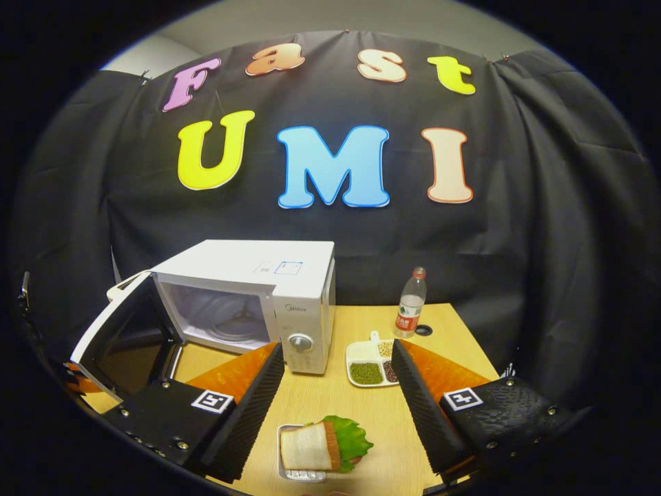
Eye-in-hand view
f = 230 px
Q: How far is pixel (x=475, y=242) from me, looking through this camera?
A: around 63.5 centimetres
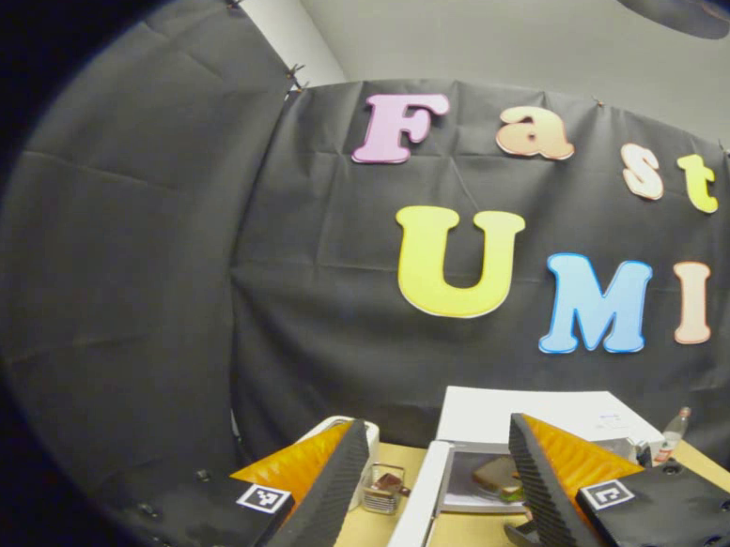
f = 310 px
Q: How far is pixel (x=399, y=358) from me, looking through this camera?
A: around 74.9 centimetres
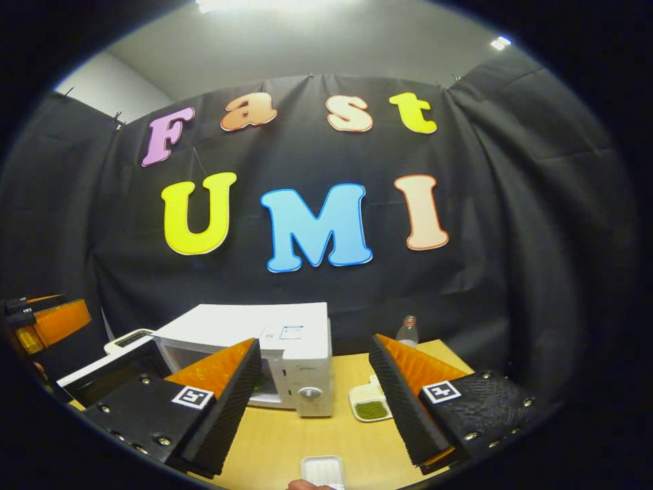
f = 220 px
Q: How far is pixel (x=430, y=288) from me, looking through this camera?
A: around 68.2 centimetres
